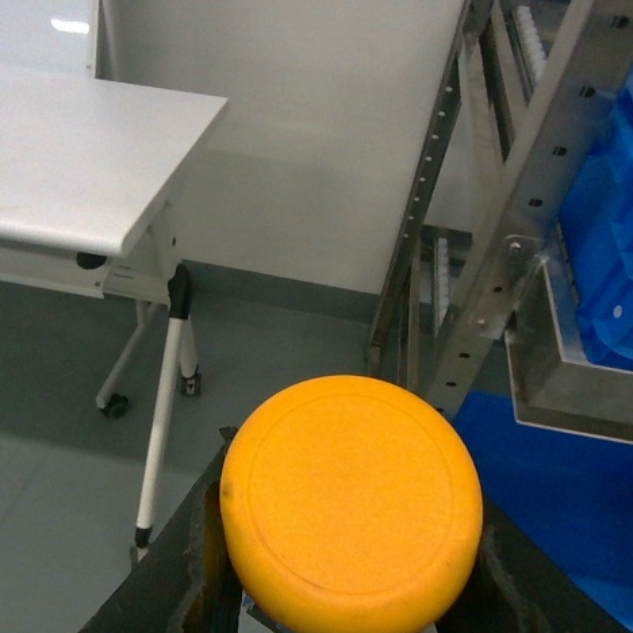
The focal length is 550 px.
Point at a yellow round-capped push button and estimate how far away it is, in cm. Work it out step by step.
Pixel: (350, 497)
Edge pixels: (222, 511), (480, 511)
Apparent span = 480 - 222 = 258 px
Real span ≈ 3.5 cm
Depth = focal length * real span / apparent span = 550 * 3.5 / 258 = 7.5 cm
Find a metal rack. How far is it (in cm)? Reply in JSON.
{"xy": [534, 129], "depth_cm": 45.7}
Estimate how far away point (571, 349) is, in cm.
44.8
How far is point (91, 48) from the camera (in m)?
0.94
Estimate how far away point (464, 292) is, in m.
0.59
